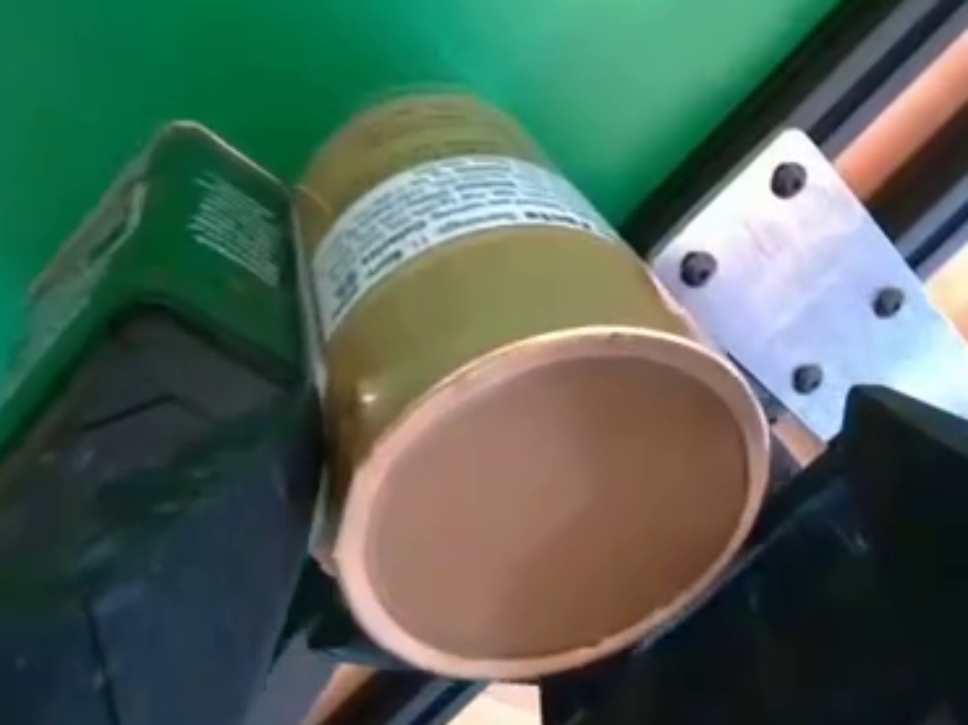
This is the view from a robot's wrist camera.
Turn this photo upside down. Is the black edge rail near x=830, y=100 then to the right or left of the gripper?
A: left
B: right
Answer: A
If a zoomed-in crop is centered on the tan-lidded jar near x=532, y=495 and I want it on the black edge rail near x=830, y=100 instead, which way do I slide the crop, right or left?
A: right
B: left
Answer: A
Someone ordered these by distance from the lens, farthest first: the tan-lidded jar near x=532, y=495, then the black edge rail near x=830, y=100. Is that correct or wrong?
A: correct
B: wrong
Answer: B
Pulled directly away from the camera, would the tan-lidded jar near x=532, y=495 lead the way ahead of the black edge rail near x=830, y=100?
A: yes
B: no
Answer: B
